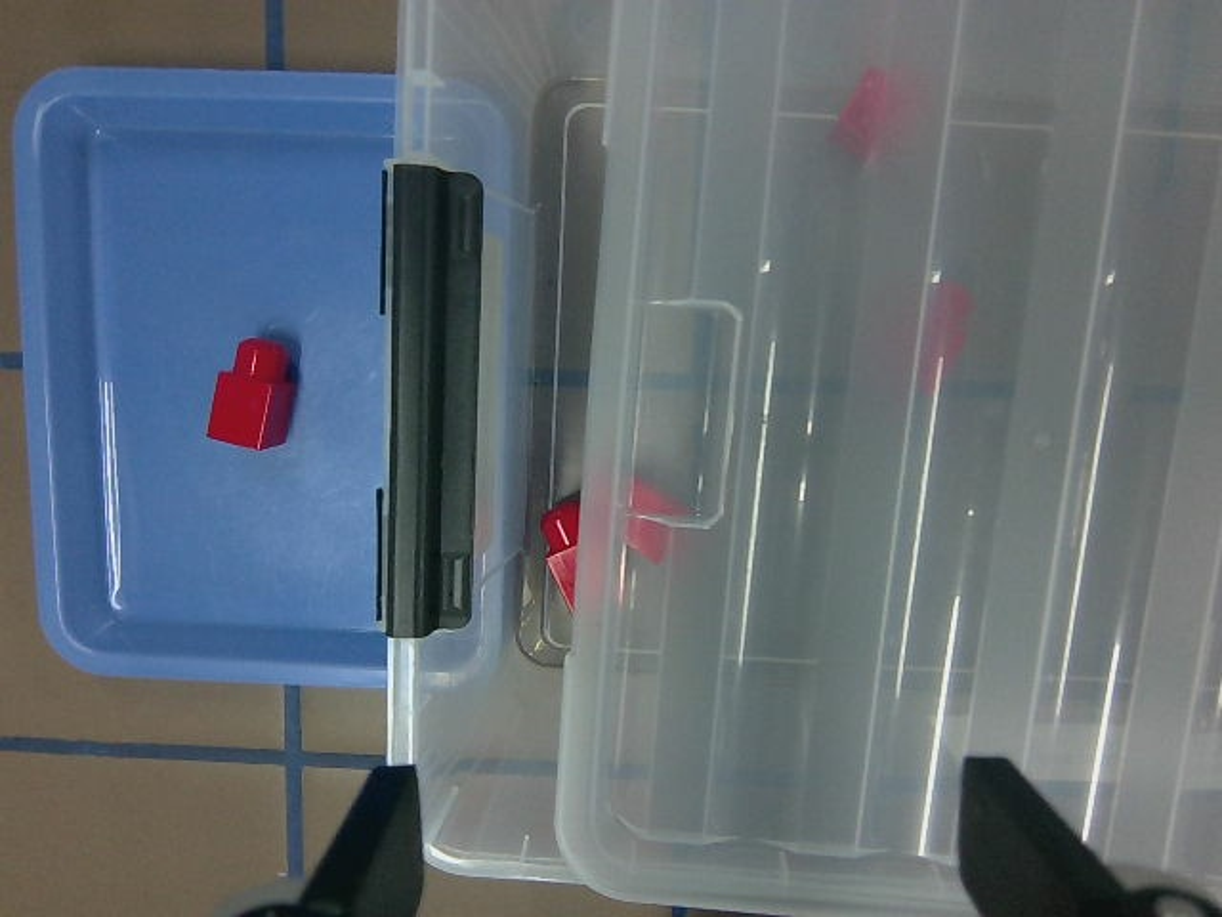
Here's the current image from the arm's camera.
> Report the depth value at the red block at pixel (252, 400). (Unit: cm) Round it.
Approx. 49 centimeters.
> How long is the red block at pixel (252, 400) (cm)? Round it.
Approx. 6 centimeters.
